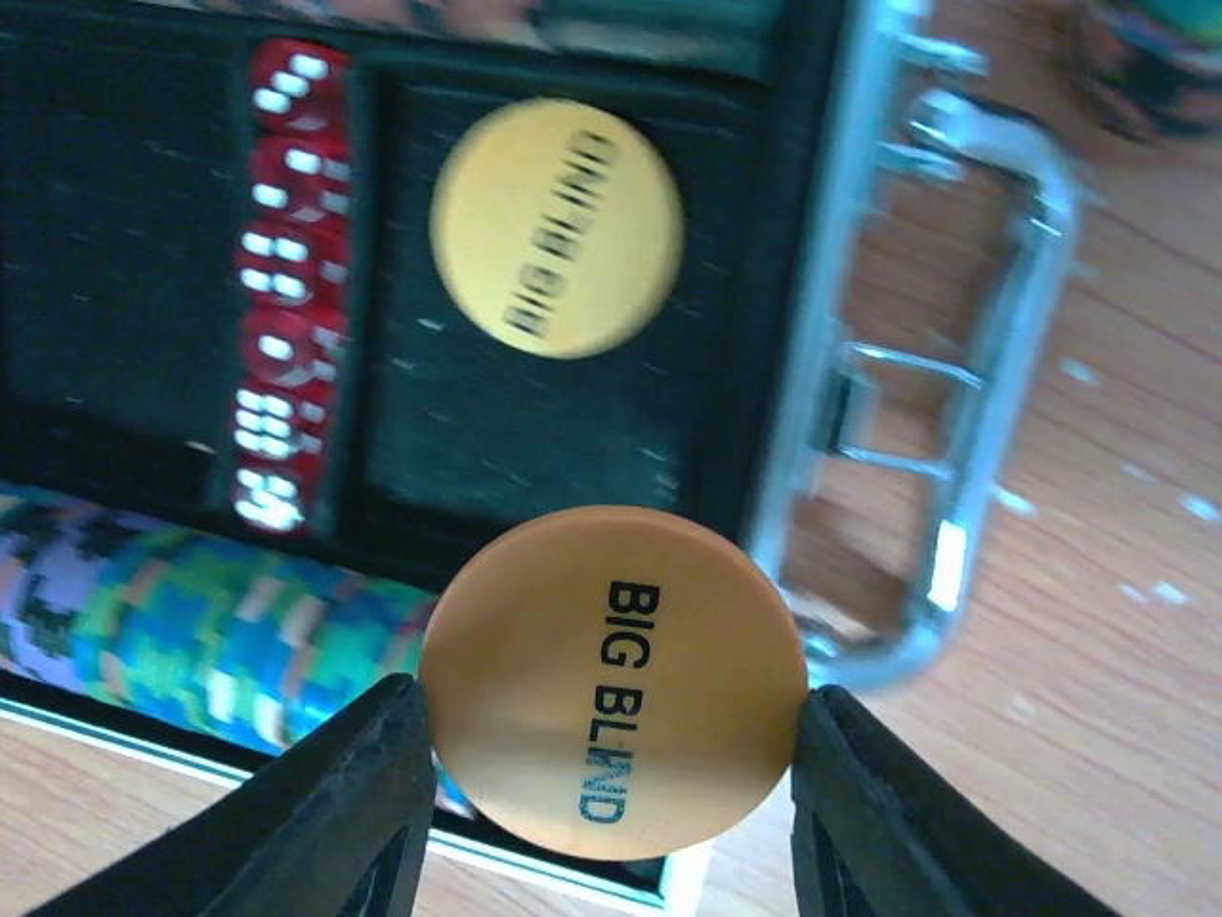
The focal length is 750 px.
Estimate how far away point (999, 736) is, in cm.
15.6
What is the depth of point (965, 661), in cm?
15.4
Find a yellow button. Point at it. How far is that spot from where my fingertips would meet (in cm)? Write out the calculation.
Where the fingertips would meet: pixel (622, 709), depth ≈ 9.6 cm
Yellow button: pixel (558, 214), depth ≈ 14.2 cm
Ahead = object depth - fingertip depth = 14.2 - 9.6 = 4.6 cm
Right of the fingertips ≈ -1.1 cm
Down from the fingertips ≈ -7.8 cm
Straight-line distance = sqrt(ahead^2 + right^2 + down^2) = sqrt(4.6^2 + (-1.1)^2 + (-7.8)^2) = 9.1 cm
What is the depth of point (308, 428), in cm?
15.4
